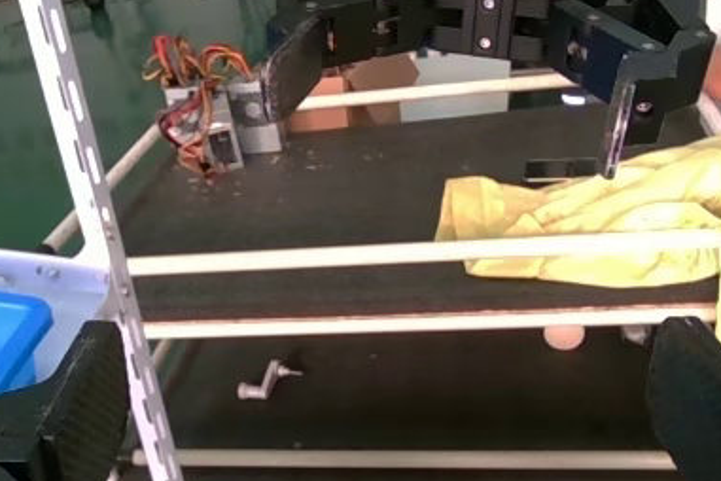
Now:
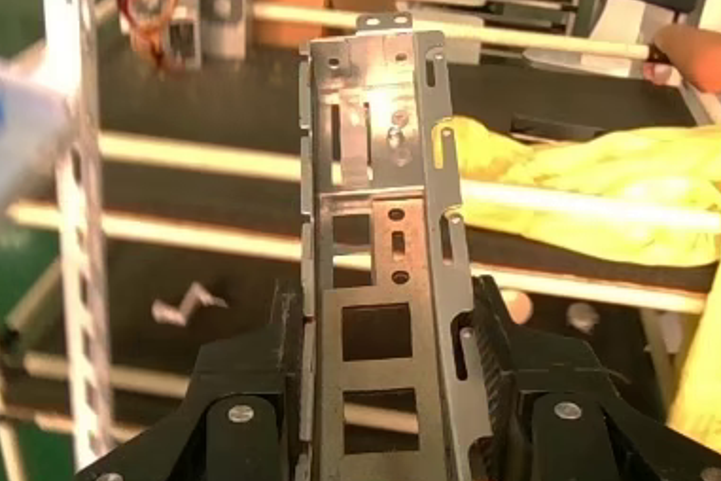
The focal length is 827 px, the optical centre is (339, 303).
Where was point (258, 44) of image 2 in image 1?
[291, 134]
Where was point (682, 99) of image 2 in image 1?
[695, 111]
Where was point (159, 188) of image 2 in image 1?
[216, 290]
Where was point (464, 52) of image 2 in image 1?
[490, 103]
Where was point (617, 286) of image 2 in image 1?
[634, 309]
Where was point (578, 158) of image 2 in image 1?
[580, 197]
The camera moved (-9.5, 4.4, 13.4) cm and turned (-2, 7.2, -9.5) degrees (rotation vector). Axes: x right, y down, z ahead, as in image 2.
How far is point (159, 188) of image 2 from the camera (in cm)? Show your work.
In image 1: (216, 290)
Lens distortion: small
Corrected for the turn = (216, 290) rotated by (2, -7.2, 9.5) degrees = (114, 231)
Disparity in x = 114 - 159 = -45 px
Pixels from centre = 114 - 339 = -225 px
Depth = (focal length × move right - pixels from centre × move ahead) / disparity = (827 × (-9.5) - (-225) × 13.4) / (-45) = (-7856.5 - (-3015)) / (-45) = -4841.5 / (-45) = 107.6 cm
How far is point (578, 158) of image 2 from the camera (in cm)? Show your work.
In image 1: (580, 197)
Lens distortion: small
Corrected for the turn = (580, 197) rotated by (2, -7.2, 9.5) degrees = (488, 203)
Disparity in x = 488 - 578 = -90 px
Pixels from centre = 488 - 339 = 149 px
Depth = (focal length × move right - pixels from centre × move ahead) / disparity = (827 × (-9.5) - 149 × 13.4) / (-90) = (-7856.5 - 1996.6) / (-90) = -9853.1 / (-90) = 109.5 cm
